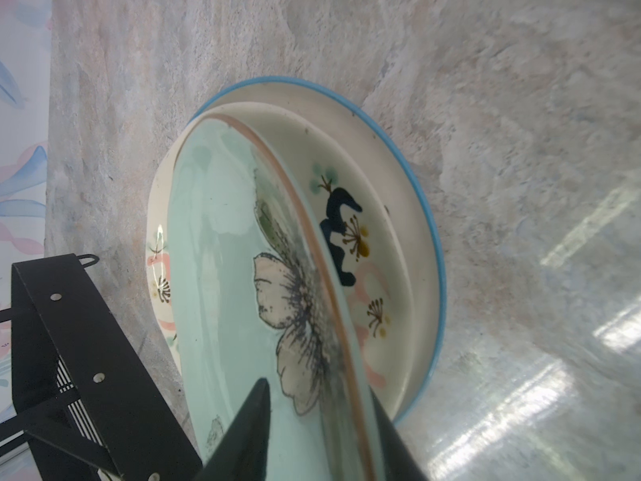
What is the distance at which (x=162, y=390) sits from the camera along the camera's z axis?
11.47 inches

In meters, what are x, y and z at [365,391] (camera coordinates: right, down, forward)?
(0.011, 0.037, 0.070)

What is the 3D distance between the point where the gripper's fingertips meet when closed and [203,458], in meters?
0.11

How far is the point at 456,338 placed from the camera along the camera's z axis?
0.438 ft

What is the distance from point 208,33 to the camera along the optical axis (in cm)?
17.9

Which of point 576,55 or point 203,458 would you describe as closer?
point 576,55

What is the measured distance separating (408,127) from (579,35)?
6.0cm

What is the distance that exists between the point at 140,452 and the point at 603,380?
0.30 metres

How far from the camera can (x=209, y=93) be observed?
0.19m

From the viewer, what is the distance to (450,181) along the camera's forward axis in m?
0.12

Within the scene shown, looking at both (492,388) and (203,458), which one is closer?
(492,388)

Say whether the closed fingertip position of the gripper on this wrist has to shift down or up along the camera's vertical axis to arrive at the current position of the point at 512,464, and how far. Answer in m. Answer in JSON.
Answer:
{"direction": "down", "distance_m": 0.048}

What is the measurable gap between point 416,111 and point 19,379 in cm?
57.8

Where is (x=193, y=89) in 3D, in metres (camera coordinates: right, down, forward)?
(-0.094, -0.104, 0.194)

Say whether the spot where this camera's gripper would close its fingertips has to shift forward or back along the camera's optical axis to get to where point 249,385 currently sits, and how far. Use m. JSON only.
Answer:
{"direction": "forward", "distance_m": 0.028}

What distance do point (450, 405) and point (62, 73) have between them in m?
0.46

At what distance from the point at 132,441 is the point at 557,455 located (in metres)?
0.28

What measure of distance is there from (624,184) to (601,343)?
5.7cm

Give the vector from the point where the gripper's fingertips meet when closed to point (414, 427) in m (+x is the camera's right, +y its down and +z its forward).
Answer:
(0.057, 0.047, 0.058)

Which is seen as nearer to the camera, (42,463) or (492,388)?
(492,388)

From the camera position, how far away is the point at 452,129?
12.0 centimetres

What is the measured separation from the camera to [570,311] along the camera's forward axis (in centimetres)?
11.1

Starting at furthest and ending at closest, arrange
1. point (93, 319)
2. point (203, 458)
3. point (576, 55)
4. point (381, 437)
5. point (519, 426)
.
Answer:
point (93, 319) → point (203, 458) → point (519, 426) → point (576, 55) → point (381, 437)

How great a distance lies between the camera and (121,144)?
0.25 m

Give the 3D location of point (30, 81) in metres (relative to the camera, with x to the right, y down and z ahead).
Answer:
(-0.364, -0.188, 0.323)

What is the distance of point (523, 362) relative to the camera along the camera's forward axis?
0.12 m

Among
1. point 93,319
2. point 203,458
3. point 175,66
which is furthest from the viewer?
point 93,319
